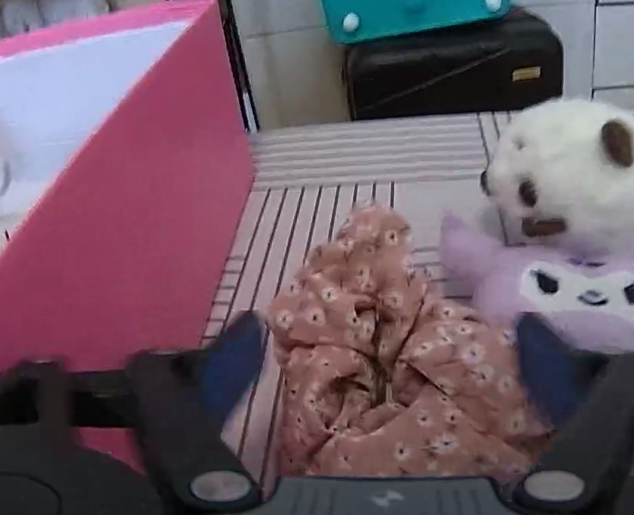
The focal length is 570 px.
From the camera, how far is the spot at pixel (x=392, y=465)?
15cm

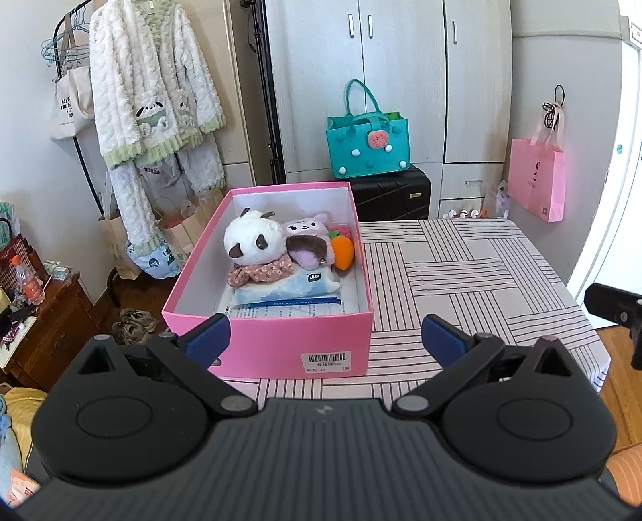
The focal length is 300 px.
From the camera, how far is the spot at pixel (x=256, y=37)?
107cm

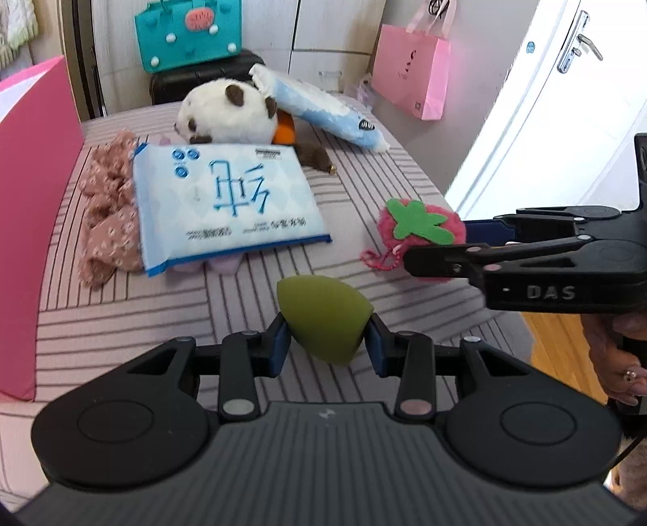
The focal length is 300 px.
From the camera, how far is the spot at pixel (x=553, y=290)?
9cm

